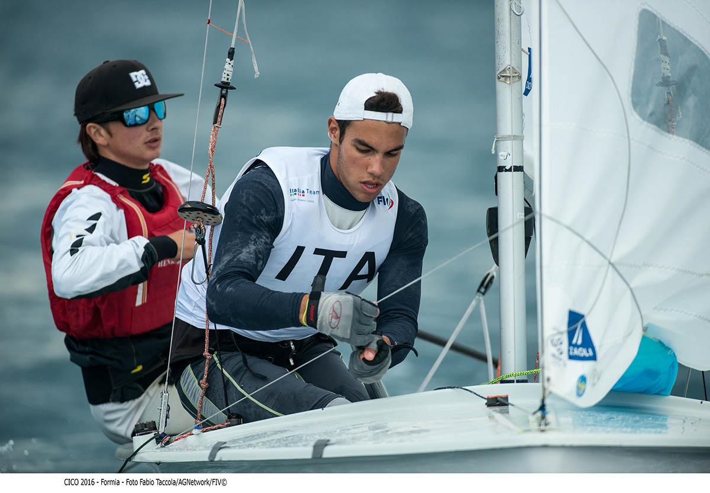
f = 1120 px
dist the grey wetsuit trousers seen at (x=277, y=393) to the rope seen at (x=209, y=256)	0.38 metres.
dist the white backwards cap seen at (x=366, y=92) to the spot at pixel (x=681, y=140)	0.73 metres.
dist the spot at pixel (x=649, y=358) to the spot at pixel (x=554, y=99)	0.64 metres.
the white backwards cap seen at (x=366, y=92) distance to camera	2.63 metres.
